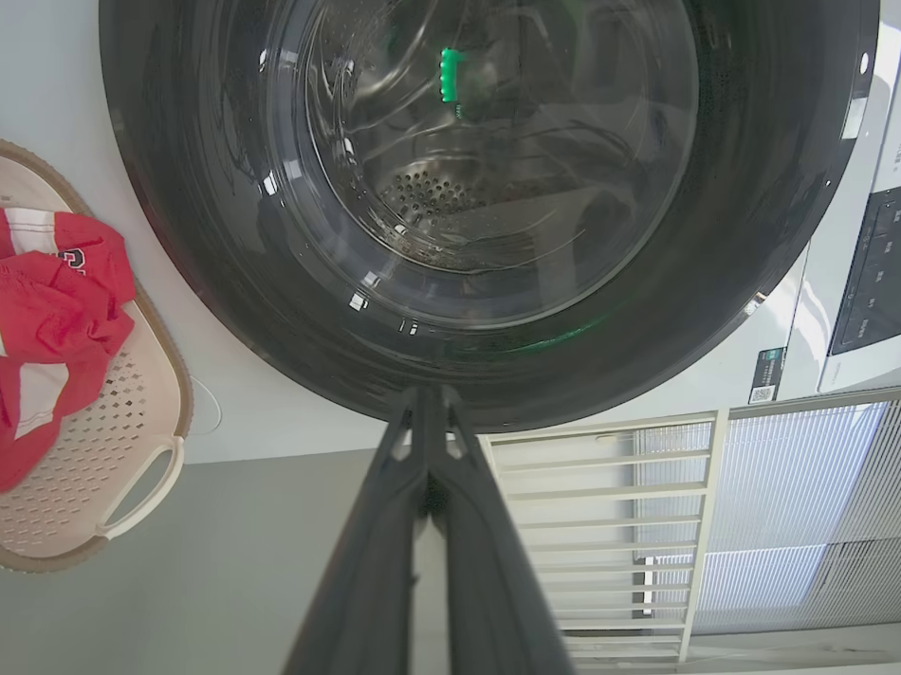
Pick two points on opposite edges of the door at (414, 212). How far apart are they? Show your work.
Actual span ≈ 48.9 cm
Endpoints: (146, 212), (823, 212)
Span in pixels = 823 - 146 = 677 px
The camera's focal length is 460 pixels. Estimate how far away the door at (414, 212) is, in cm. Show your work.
Depth = focal length × actual span / span in pixels = 460 × 48.9 / 677 = 33.2 cm
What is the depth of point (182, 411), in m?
0.47
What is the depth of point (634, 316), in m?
0.38
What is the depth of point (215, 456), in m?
0.60
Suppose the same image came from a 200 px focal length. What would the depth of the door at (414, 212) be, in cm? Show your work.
Depth = focal length × actual span / span in pixels = 200 × 48.9 / 677 = 14.4 cm
